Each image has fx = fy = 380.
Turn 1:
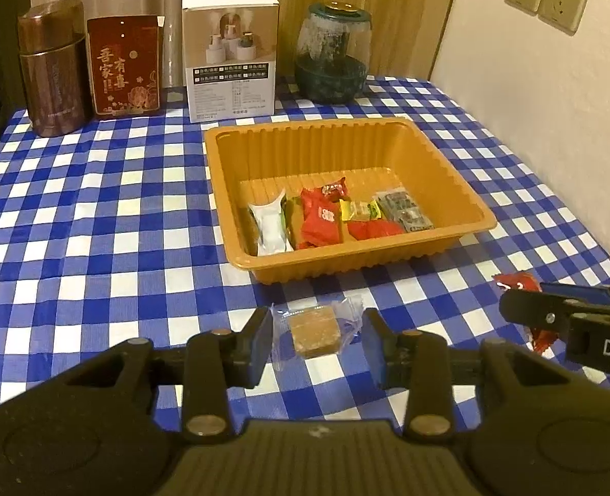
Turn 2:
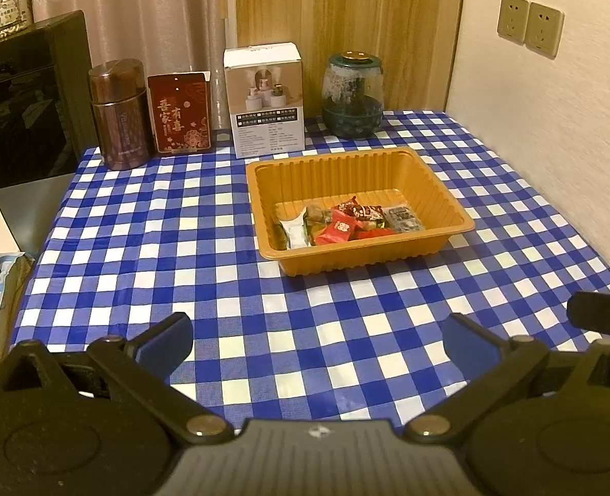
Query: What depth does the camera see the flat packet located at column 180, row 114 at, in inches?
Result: approximately 25.3 inches
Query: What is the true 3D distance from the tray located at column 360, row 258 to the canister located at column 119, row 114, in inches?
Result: approximately 19.1 inches
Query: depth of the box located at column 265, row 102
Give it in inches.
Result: approximately 24.8 inches
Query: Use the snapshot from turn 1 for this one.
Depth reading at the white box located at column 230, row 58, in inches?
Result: approximately 18.9 inches
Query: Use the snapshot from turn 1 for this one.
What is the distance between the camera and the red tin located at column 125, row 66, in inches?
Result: approximately 18.3 inches
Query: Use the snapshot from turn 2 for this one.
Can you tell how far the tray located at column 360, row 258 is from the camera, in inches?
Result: approximately 18.6 inches
